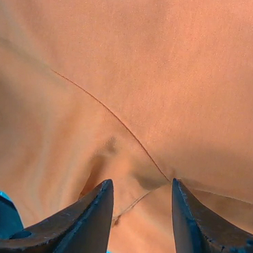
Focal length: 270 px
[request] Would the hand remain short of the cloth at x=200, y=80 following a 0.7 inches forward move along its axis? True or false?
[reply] true
